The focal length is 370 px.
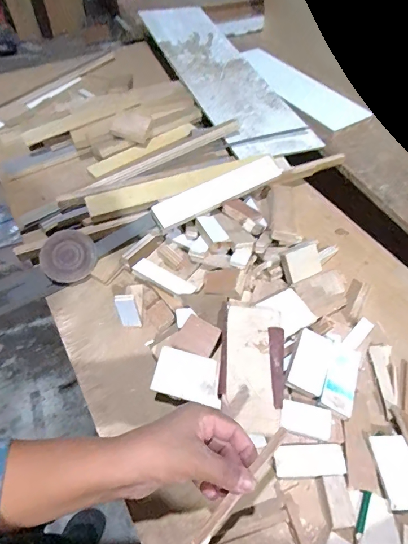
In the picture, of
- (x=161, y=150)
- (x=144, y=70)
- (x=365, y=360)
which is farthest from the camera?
(x=144, y=70)

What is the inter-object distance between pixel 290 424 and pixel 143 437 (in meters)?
0.20

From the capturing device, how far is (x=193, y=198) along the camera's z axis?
1.995ft

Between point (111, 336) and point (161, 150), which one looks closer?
point (111, 336)

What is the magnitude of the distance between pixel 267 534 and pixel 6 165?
0.77 m

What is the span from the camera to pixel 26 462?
292 millimetres

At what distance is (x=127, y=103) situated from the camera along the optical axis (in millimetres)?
785

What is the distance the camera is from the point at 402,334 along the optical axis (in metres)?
0.53

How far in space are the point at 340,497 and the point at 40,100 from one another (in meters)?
0.97

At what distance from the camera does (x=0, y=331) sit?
4.585ft

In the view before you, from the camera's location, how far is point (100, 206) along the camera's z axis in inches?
24.43

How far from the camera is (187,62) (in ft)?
3.01

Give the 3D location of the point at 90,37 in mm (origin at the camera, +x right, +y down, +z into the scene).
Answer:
(-703, -1446, 2285)

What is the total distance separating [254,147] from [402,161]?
31.2 cm

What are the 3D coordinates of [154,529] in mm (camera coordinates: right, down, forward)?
(-54, 281, 402)

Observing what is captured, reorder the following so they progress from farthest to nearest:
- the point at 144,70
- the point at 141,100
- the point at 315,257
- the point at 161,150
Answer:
the point at 144,70 → the point at 141,100 → the point at 161,150 → the point at 315,257

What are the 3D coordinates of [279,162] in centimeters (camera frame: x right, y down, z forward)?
(14.6, -21.1, 71.3)

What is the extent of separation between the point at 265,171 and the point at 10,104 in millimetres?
636

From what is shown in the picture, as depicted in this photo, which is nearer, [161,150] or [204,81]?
[161,150]

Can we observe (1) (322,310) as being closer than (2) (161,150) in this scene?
Yes

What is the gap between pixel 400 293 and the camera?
59.5 cm

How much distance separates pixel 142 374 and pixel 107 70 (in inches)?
33.19

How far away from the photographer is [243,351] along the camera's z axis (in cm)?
46.0
